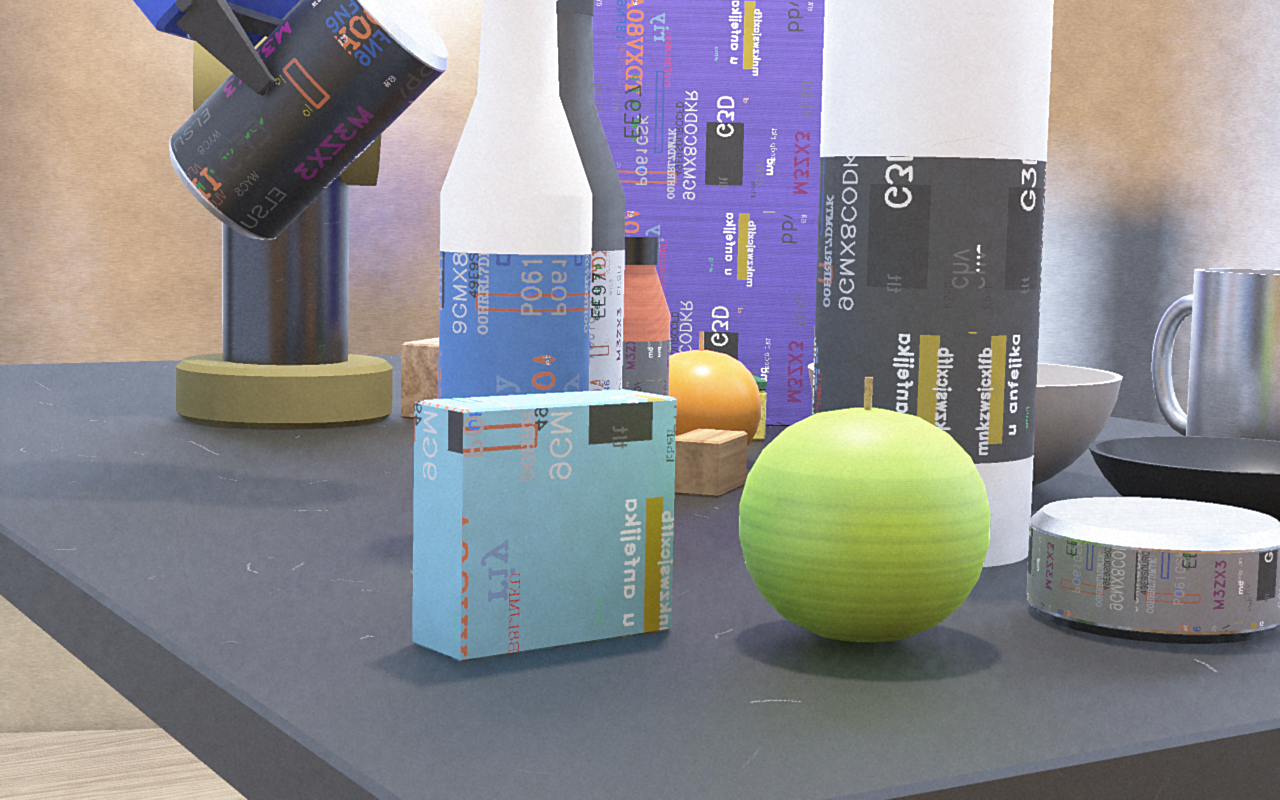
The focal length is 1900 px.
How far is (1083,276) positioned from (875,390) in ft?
9.550

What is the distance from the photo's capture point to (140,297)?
3211mm

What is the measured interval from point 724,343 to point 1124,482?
39.0 cm

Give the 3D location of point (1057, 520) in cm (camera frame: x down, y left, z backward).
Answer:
(4.0, -13.8, -62.6)

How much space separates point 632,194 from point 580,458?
593 millimetres

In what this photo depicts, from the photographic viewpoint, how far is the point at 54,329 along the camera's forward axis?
3.190 m

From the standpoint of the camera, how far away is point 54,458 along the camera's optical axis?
0.961 meters

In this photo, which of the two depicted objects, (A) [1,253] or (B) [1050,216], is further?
(B) [1050,216]

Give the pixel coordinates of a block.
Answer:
(710, 462)

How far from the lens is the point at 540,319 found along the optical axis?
730 millimetres

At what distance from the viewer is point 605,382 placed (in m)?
0.805

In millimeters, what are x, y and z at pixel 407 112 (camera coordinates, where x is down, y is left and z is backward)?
(-494, 400, -3262)

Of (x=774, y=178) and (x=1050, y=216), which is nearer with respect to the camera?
(x=774, y=178)

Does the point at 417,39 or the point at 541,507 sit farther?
the point at 417,39

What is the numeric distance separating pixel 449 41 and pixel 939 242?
2.652 meters

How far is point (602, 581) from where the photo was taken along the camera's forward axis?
23.15 inches

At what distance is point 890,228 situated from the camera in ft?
2.337

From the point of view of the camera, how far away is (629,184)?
1.153 m
